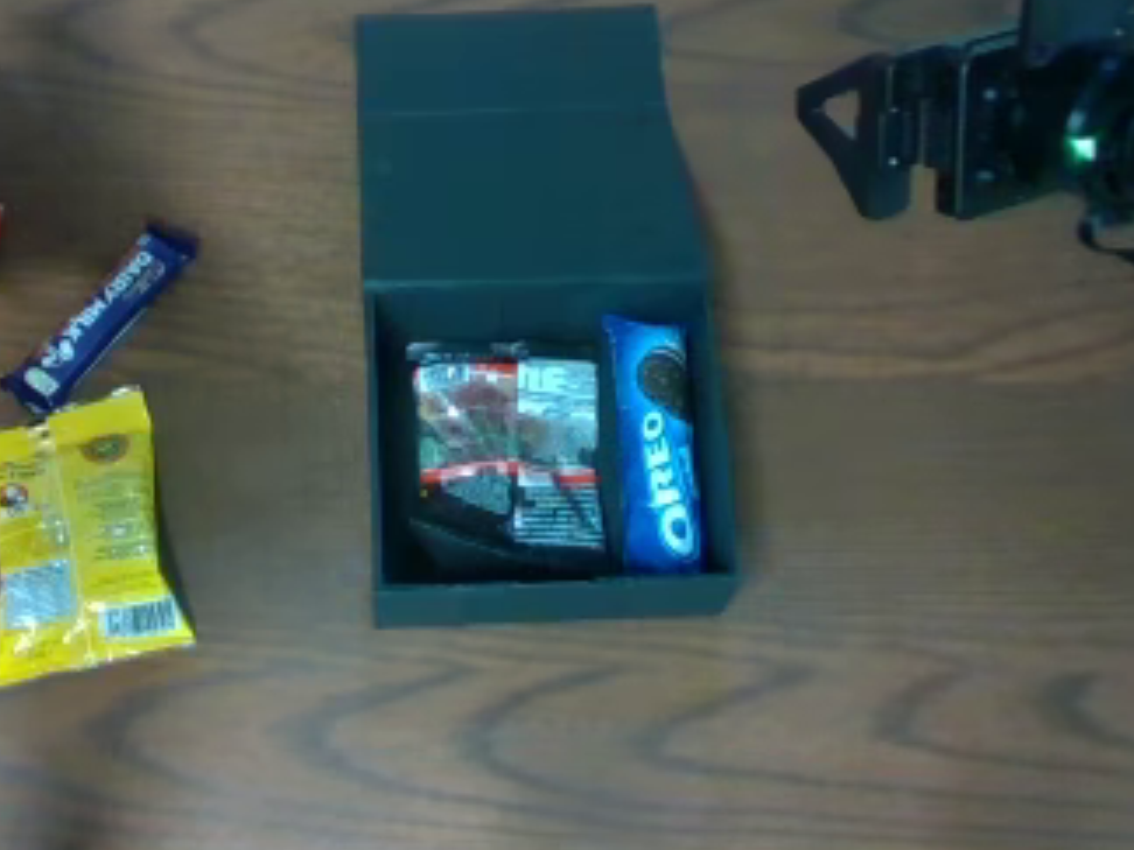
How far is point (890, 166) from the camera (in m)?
0.628
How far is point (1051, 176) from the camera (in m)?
0.611
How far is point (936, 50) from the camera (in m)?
0.613
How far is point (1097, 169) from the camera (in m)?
0.587
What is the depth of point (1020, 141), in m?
0.615
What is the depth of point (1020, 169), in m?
0.625
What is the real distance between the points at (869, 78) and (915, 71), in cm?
1.7
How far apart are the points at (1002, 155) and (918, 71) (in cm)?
4.7
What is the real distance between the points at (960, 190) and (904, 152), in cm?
2.7
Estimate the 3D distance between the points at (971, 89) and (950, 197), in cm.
4.3
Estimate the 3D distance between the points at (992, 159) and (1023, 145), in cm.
1.3
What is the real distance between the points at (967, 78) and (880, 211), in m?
0.063
